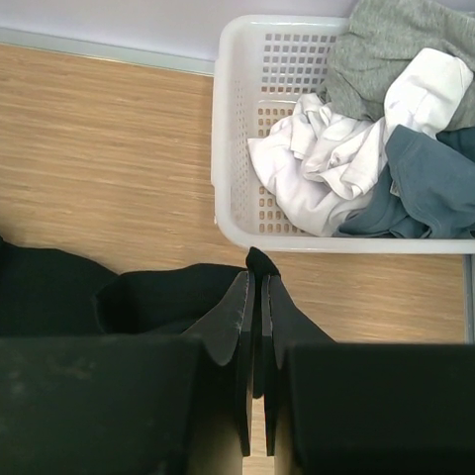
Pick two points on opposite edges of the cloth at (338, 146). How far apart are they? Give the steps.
Actual size ≈ 22.7 cm
Opposite edges: (276, 199), (448, 56)
Apparent size = √((448 − 276)² + (199 − 56)²) = 224 px
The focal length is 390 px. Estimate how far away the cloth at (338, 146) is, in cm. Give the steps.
Depth = focal length × actual size ÷ apparent size = 390 × 22.7 ÷ 224 = 39.5 cm
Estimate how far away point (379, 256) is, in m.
0.46
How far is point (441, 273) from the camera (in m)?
0.46
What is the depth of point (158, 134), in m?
0.48
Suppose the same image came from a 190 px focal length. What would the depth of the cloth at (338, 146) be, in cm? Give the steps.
Depth = focal length × actual size ÷ apparent size = 190 × 22.7 ÷ 224 = 19.3 cm
